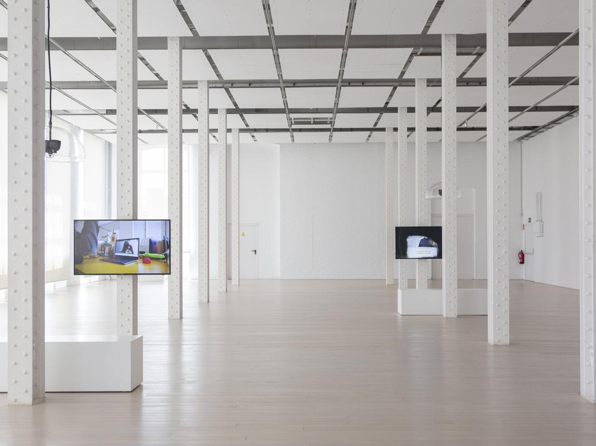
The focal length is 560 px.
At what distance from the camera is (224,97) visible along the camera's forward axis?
1620cm

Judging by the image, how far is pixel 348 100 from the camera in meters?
16.4

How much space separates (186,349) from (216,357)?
782 mm

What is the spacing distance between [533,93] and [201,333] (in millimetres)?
11237

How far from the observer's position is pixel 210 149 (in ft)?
80.6

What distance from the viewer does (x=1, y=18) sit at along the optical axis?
398 inches

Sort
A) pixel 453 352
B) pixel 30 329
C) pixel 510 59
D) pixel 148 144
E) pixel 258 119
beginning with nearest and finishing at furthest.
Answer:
pixel 30 329
pixel 453 352
pixel 510 59
pixel 258 119
pixel 148 144

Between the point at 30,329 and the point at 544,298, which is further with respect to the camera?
the point at 544,298

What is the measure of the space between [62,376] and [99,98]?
11925 millimetres

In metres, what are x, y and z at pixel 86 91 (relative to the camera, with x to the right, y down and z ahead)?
(-5.70, -3.54, 15.24)

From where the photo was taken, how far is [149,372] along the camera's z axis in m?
6.78

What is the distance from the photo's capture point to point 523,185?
2291cm

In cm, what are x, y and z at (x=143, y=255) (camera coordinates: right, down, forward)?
(-182, 39, 668)

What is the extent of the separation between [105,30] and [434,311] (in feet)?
28.4

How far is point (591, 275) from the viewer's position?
5.36 metres

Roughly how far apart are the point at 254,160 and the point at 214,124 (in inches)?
158

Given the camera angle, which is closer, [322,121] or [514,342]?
[514,342]

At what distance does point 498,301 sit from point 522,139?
16.6m

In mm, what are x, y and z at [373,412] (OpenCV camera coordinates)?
(680, 1713, 5027)

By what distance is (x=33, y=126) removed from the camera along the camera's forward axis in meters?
5.61

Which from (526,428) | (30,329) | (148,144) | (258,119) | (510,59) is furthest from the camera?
(148,144)

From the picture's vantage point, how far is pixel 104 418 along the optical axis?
5.03 m

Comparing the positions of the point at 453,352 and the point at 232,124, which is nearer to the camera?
the point at 453,352
